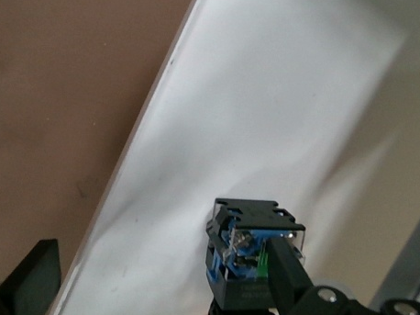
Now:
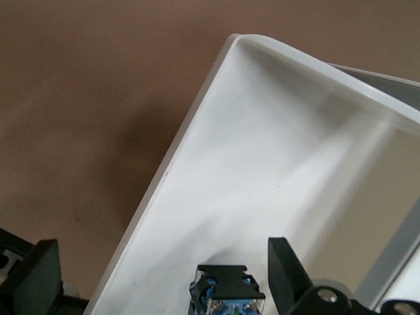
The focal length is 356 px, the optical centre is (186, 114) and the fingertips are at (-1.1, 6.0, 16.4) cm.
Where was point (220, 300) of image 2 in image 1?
[246, 231]
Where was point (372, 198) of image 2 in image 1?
out of view
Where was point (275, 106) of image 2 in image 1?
out of view
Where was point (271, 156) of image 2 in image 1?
[304, 52]
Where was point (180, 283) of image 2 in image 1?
[194, 221]
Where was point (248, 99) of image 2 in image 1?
out of view
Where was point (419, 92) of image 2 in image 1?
out of view
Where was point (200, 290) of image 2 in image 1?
[220, 223]
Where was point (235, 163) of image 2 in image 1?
[258, 60]
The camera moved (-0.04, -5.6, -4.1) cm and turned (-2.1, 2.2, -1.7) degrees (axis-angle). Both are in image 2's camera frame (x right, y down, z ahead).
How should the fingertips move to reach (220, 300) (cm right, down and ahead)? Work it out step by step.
Match in image 1: (246, 231)
Lens distortion: small
Without the rotation = (246, 231) rotated by (2.1, -2.2, 1.7) degrees = (228, 218)
Disparity in y = 218 - 300 = -82 px
Pixels from centre = 218 - 114 = 104 px
Depth = (focal length × move down - pixels from centre × move ahead) / disparity = (356 × (-5.6) - 104 × (-4.1)) / (-82) = (-1993.6 - (-426.4)) / (-82) = -1567.2 / (-82) = 19.1 cm
Right of the camera = (x - centre x) × depth / focal length = (220 - 186) × 19.1 / 356 = 1.8 cm
Down from the camera = (y - centre y) × depth / focal length = (300 - 114) × 19.1 / 356 = 10.0 cm
Offset = (right, down, depth) - fingertips = (1.8, 10.0, 19.1) - (-1.1, 6.0, 16.4) = (2.9, 4.0, 2.7) cm
Between the fingers? no
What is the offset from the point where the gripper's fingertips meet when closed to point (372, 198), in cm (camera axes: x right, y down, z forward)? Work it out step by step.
Match in image 1: out of view, so can't triangulate
Estimated depth ≈ 21.4 cm
Right of the camera = (x - centre x) × depth / focal length = (372 - 186) × 21.4 / 356 = 11.2 cm
Down from the camera = (y - centre y) × depth / focal length = (198 - 114) × 21.4 / 356 = 5.0 cm
Offset = (right, down, depth) - fingertips = (11.2, 5.0, 21.4) - (-1.1, 6.0, 16.4) = (12.3, -1.0, 5.0) cm
Between the fingers? no
